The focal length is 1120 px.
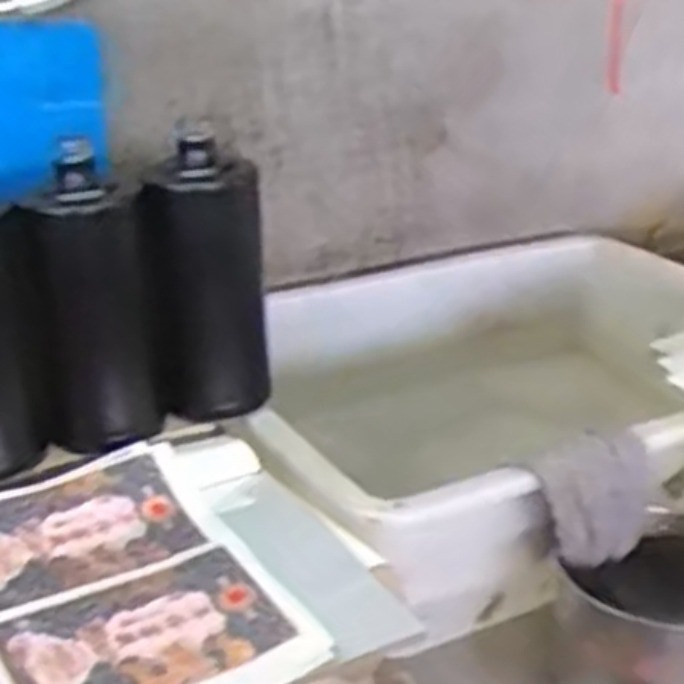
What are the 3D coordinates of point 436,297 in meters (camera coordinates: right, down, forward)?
(0.084, -0.039, 1.006)

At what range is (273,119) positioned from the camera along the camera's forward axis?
916 millimetres

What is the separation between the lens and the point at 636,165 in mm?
1137

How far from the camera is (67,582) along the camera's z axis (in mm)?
618

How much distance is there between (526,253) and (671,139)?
233 millimetres

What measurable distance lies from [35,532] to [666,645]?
1.230ft

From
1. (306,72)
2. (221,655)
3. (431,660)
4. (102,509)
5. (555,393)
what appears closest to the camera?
(221,655)

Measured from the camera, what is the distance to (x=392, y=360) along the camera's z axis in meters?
0.984

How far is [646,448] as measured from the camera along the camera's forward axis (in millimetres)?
734

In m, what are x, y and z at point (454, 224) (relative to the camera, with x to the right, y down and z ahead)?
(0.106, -0.110, 1.062)

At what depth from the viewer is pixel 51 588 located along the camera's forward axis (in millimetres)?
611

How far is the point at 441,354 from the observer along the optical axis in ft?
3.295

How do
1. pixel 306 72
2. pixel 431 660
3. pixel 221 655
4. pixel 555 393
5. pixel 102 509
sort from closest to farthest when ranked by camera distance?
1. pixel 221 655
2. pixel 102 509
3. pixel 431 660
4. pixel 306 72
5. pixel 555 393

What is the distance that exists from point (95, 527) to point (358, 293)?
0.394 m

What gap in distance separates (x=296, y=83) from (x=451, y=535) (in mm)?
414

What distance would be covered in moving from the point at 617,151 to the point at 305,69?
36.8cm

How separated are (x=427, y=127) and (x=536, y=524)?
1.390 ft

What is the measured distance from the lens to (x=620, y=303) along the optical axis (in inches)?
40.65

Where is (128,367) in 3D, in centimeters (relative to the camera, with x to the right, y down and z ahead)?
(-14.1, 1.7, 73.6)

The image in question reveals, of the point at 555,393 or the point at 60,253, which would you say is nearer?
the point at 60,253

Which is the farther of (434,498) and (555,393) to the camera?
(555,393)

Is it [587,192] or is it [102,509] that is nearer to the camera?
[102,509]

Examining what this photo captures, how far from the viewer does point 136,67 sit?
831 millimetres
